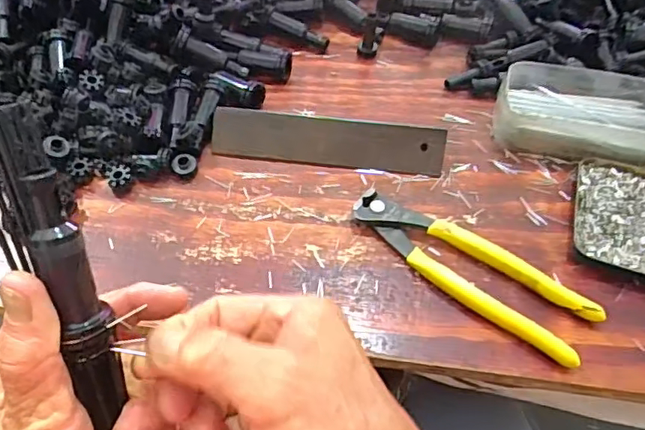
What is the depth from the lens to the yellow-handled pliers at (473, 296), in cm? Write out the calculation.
Edges: (352, 217), (576, 351)
True size parallel to the image plane ≈ 17.2 cm
Size in the image = √((576 − 352)² + (351 − 217)²) = 261 px
Focal length ≈ 570 px
Depth = focal length × true size / size in the image = 570 × 17.2 / 261 = 37.6 cm
